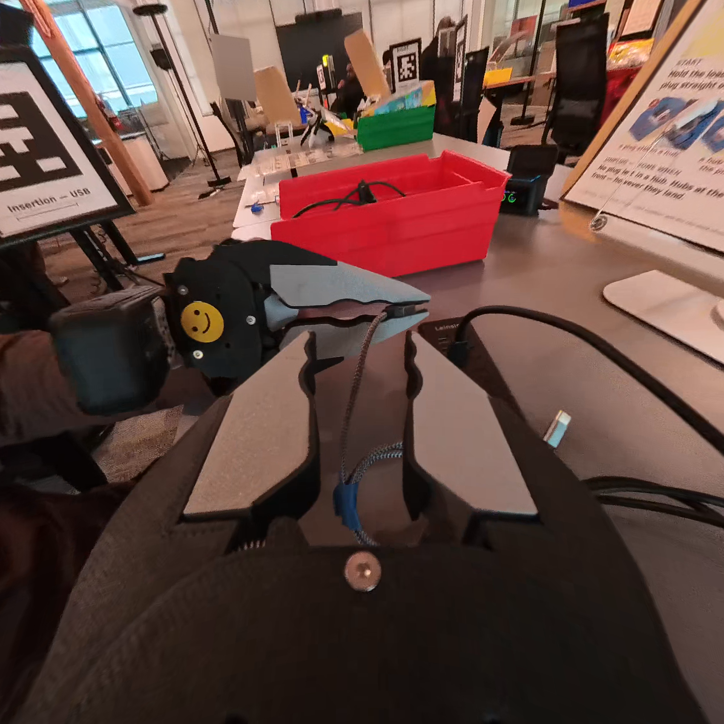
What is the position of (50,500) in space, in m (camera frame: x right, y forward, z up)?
(-0.315, 0.307, -0.140)

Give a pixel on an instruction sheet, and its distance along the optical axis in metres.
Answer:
(666,137), 0.236 metres

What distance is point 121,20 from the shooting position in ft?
14.103

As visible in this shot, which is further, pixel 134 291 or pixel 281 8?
pixel 281 8

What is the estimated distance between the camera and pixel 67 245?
3352mm

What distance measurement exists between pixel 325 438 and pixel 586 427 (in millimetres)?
197

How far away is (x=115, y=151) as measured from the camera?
375.8cm

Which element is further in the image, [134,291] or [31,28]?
[31,28]

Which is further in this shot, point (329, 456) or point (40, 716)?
point (329, 456)

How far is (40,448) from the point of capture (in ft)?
1.399

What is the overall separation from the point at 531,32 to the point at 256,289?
7.014 metres

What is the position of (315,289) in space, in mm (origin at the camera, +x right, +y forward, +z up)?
(-29, 186, 45)

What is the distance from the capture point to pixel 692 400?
228mm

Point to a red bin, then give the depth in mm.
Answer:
[388, 219], 355 mm

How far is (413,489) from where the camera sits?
2.92 inches

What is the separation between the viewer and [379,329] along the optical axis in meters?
0.198

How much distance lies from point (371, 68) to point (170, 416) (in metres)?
1.703

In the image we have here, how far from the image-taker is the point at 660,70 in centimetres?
24.6

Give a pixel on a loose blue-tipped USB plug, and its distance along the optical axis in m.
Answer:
(558, 429), 0.220 m

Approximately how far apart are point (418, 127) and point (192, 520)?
139.4 cm

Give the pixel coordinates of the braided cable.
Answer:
[358, 376]
